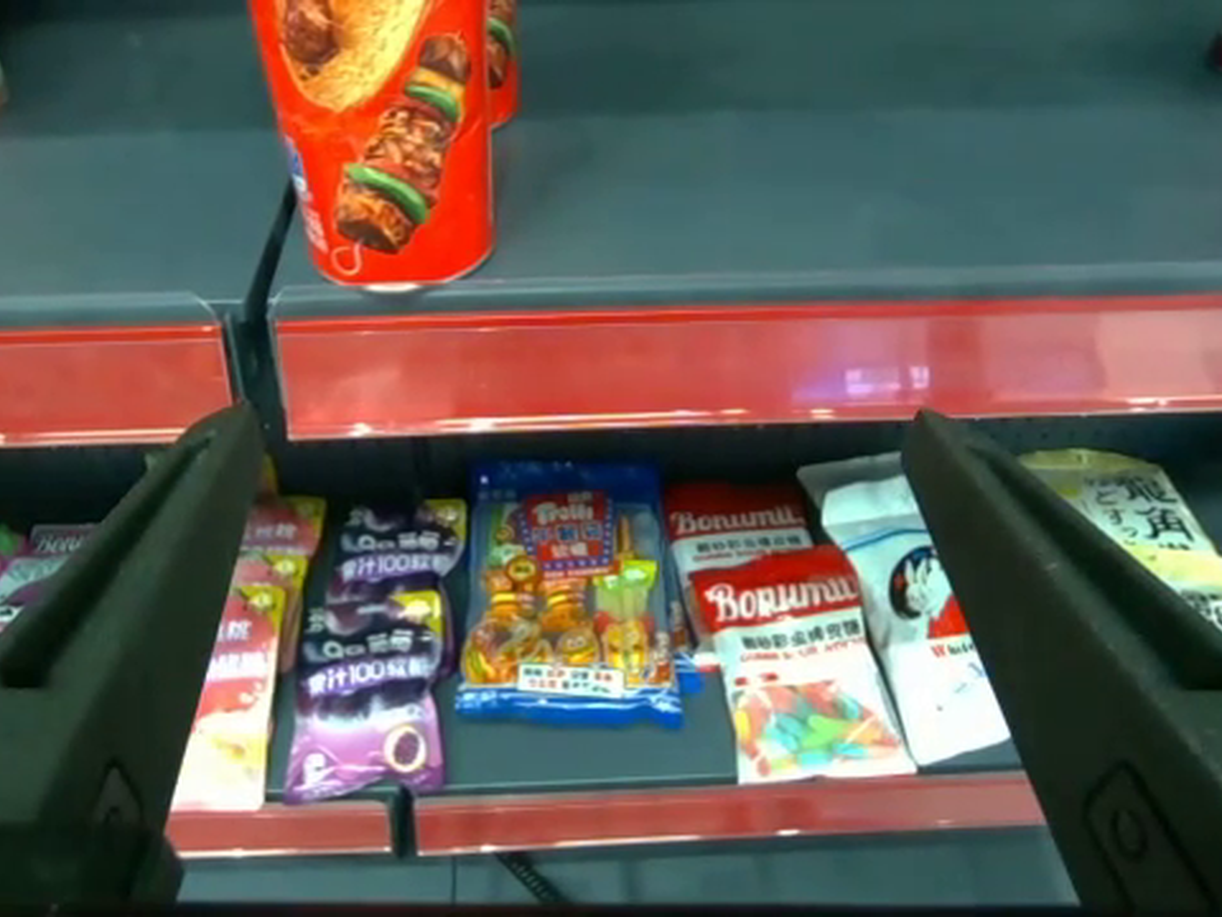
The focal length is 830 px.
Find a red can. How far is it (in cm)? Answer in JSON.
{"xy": [378, 62], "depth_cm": 22.2}
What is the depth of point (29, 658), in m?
0.082
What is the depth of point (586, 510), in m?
0.675
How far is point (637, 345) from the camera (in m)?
0.269
